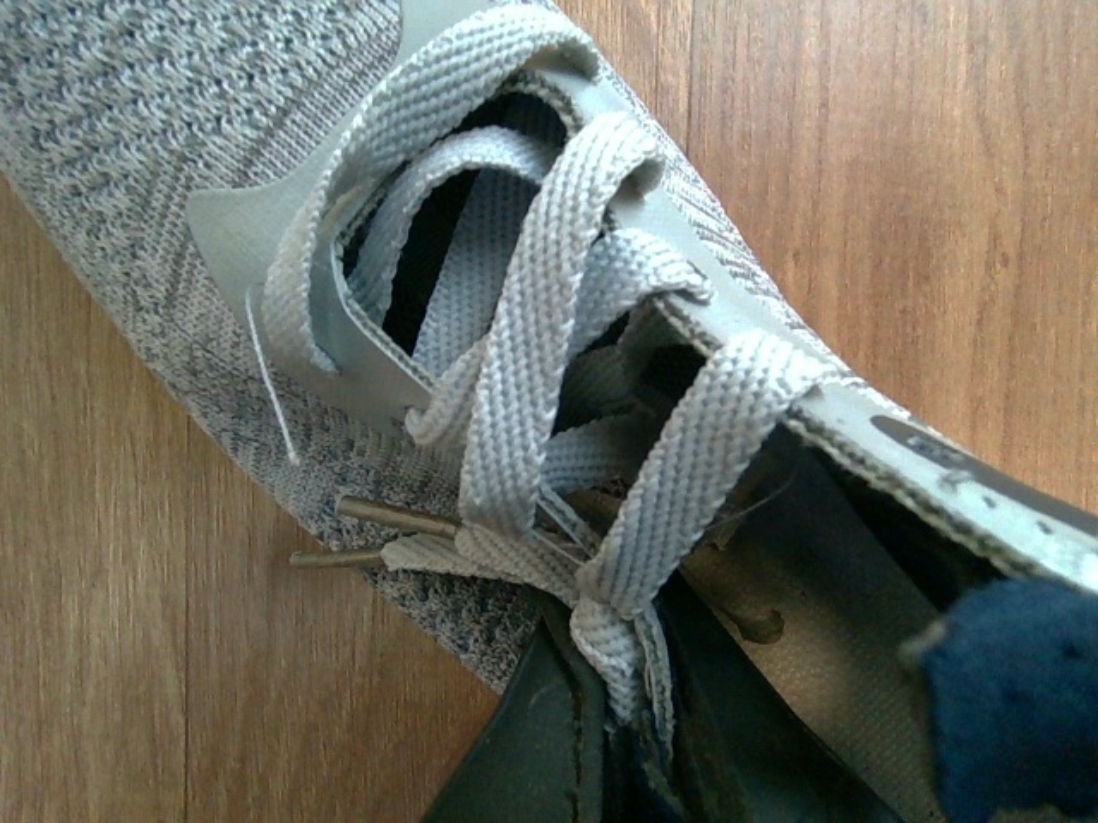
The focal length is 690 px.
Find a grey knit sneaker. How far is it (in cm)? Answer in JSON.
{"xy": [395, 235], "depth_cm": 7.2}
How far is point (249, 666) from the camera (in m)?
0.121
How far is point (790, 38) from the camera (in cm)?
11.8
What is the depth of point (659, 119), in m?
0.118
